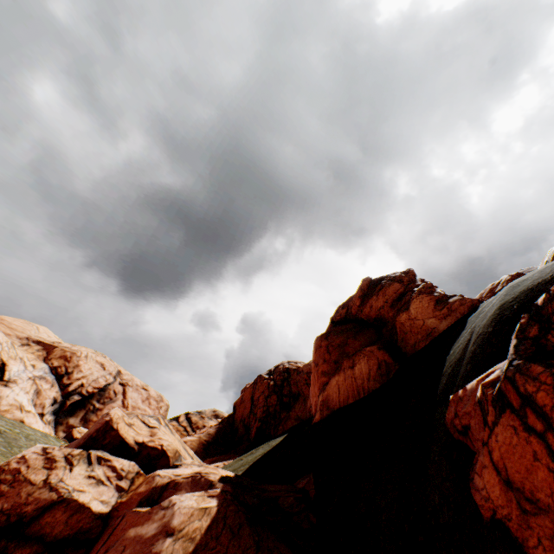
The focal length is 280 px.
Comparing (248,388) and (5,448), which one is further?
(248,388)

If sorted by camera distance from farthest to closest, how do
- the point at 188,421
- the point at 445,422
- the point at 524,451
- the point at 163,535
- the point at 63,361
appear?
1. the point at 188,421
2. the point at 63,361
3. the point at 163,535
4. the point at 445,422
5. the point at 524,451

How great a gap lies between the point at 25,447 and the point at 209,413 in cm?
4801

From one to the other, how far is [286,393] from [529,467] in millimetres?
34003

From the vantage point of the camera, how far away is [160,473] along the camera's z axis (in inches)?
485

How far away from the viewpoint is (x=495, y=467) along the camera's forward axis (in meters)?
4.81

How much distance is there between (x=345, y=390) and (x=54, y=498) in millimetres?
14740

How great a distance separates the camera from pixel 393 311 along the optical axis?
1848 cm

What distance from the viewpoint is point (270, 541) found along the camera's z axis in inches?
333

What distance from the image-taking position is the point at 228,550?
7.75 m

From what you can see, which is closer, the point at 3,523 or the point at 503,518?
the point at 503,518

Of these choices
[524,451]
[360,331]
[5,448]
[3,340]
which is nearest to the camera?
[524,451]

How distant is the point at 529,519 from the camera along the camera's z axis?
421 cm

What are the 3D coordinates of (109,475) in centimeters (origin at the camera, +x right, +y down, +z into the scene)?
(-773, 917, 1279)

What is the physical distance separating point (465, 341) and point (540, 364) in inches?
221

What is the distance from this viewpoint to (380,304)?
1948cm

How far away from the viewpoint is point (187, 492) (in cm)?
1083

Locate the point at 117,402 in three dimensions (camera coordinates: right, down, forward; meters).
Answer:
(-31.57, 24.89, 54.75)

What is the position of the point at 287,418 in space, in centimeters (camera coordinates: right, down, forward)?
(127, 1664, 3256)

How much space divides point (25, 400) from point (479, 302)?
55316 millimetres

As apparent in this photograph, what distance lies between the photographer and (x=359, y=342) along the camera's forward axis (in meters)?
19.6

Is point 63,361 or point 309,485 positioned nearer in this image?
point 309,485

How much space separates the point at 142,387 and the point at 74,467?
2172 inches
